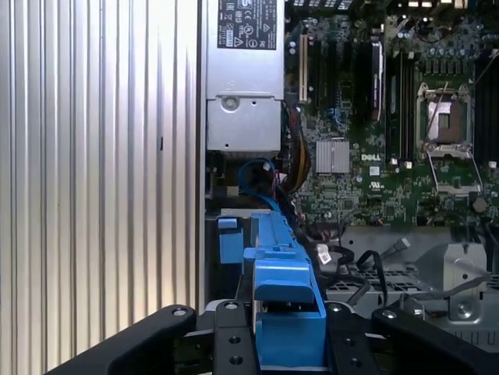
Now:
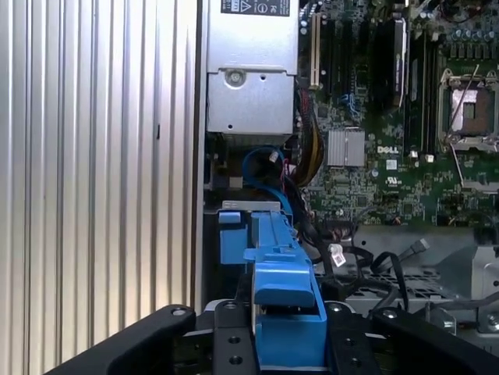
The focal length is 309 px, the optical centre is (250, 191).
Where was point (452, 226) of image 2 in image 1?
[430, 225]
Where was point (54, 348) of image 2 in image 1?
[69, 344]
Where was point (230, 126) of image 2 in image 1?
[227, 145]
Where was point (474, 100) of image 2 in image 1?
[448, 111]
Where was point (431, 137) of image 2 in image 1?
[410, 146]
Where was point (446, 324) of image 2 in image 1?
[416, 312]
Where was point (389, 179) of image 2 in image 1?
[372, 184]
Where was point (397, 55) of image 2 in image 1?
[374, 75]
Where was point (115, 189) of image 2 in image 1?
[123, 197]
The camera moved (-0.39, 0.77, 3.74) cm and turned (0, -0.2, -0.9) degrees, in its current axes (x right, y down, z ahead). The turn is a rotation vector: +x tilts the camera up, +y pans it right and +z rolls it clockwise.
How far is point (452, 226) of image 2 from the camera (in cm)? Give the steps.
Match in image 1: (430, 225)
Lens distortion: small
With the camera's turn undone = (430, 225) rotated by (0, 0.2, 0.9) degrees = (431, 228)
Disparity in x = 431 − 452 = -21 px
Pixels from centre = 431 − 250 = 181 px
Depth = (focal length × move right − pixels from centre × move ahead) ÷ disparity = (309 × (-0.39) − 181 × 3.74) ÷ (-21) = (-120.51 − 676.94) ÷ (-21) = -797.45 ÷ (-21) = 38.0 cm
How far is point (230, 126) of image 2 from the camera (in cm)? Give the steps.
Match in image 1: (227, 145)
Lens distortion: small
With the camera's turn undone = (227, 145) rotated by (0, 0.2, 0.9) degrees = (229, 145)
Disparity in y = 145 − 126 = 19 px
Pixels from centre = 145 − 191 = -46 px
Depth = (focal length × move down − pixels from centre × move ahead) ÷ disparity = (309 × 0.77 − (-46) × 3.74) ÷ 19 = (237.93 − (-172.04)) ÷ 19 = 409.97 ÷ 19 = 21.6 cm
